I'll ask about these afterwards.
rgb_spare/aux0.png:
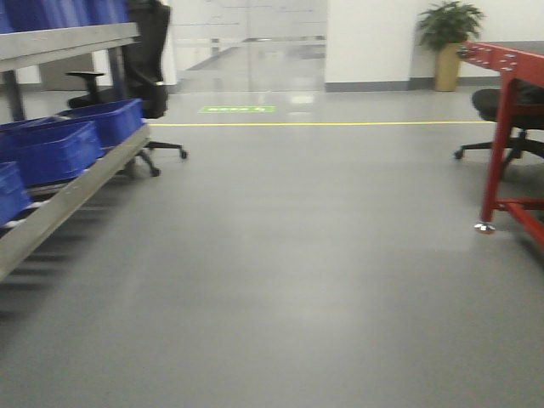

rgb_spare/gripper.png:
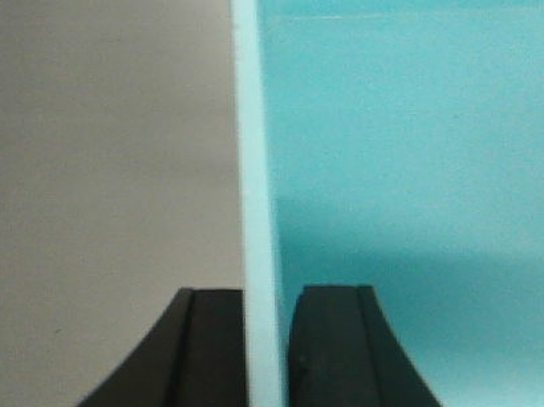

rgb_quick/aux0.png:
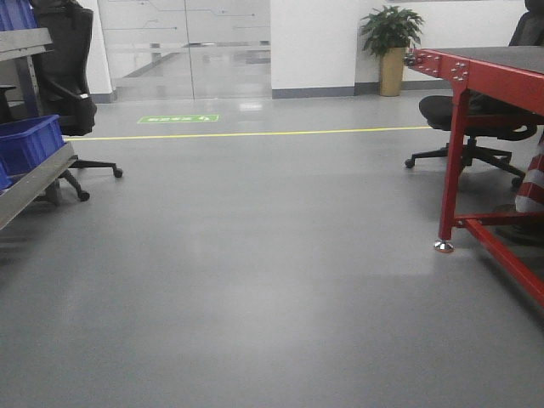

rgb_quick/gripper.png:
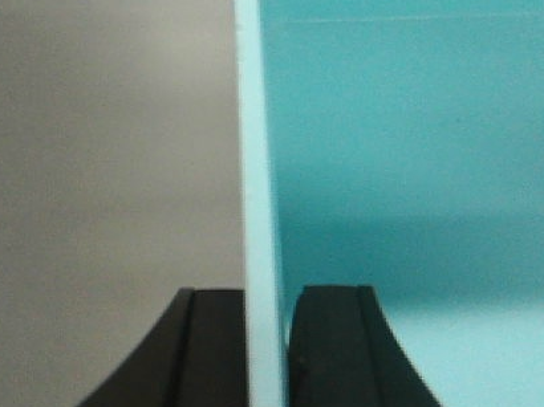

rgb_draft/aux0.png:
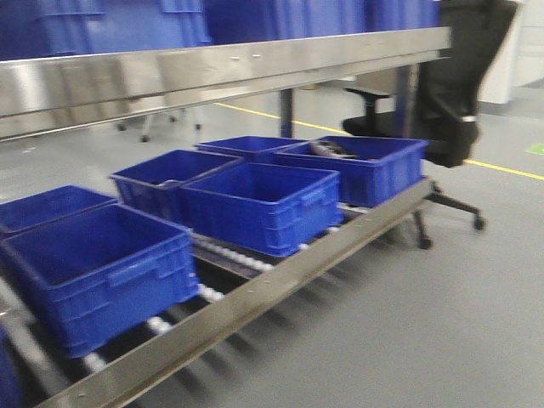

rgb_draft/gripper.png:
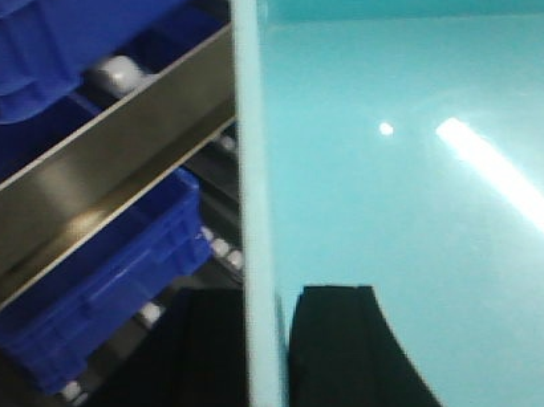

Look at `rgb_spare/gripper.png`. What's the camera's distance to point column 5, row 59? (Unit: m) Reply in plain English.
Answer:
The depth of point column 5, row 59 is 1.57 m.
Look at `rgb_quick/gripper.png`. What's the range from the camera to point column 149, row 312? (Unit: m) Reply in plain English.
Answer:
The range from the camera to point column 149, row 312 is 1.25 m.
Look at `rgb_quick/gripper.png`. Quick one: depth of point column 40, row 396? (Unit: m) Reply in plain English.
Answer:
The scene depth at point column 40, row 396 is 1.14 m.
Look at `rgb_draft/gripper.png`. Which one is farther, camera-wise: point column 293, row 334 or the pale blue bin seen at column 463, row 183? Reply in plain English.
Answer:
Of point column 293, row 334 and the pale blue bin seen at column 463, row 183, the one with the larger depth is the pale blue bin seen at column 463, row 183.
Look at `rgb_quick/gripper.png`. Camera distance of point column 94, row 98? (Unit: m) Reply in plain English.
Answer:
The distance between the lens and point column 94, row 98 is 1.53 m.
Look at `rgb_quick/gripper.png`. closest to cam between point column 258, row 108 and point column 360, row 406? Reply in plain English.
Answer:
In the comparison between point column 258, row 108 and point column 360, row 406, the closer to the camera is point column 360, row 406.
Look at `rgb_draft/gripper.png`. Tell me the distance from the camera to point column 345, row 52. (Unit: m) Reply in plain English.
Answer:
Point column 345, row 52 has a depth from the camera of 0.23 m.
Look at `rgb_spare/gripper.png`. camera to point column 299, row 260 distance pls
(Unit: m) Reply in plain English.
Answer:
The camera's distance to point column 299, row 260 comes out to 0.22 m.
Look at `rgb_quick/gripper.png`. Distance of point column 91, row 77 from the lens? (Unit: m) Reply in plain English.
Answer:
Seen from the camera, point column 91, row 77 lies at a depth of 1.56 m.
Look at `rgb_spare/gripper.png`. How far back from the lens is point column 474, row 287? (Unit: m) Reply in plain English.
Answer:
The camera sees point column 474, row 287 at a depth of 0.21 m.
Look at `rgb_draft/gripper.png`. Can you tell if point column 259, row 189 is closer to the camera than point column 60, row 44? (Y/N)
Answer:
Y
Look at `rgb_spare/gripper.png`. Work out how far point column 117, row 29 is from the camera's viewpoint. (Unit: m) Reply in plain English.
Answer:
The depth of point column 117, row 29 is 1.67 m.
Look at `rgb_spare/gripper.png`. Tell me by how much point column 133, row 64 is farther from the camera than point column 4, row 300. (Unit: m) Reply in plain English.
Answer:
Point column 133, row 64 is more remote from the camera than point column 4, row 300 by 0.36 m.
